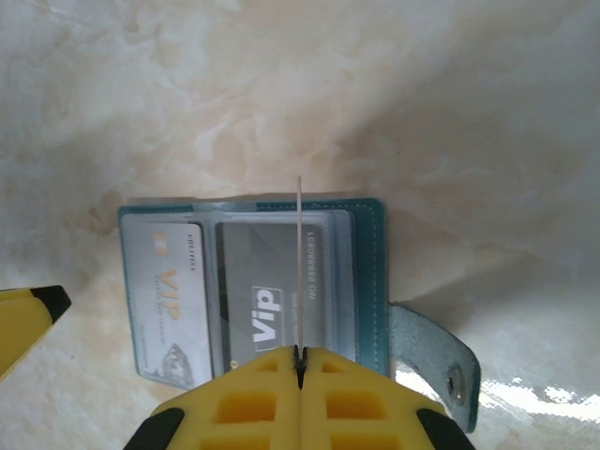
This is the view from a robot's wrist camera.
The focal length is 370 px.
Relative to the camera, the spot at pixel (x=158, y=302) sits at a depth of 19.5 centimetres.
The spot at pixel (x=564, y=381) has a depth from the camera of 11.5 centimetres.
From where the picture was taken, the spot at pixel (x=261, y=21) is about 15.6 centimetres away.
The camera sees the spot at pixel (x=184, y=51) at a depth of 18.1 centimetres.
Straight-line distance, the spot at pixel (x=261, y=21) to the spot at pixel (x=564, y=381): 17.4 centimetres.
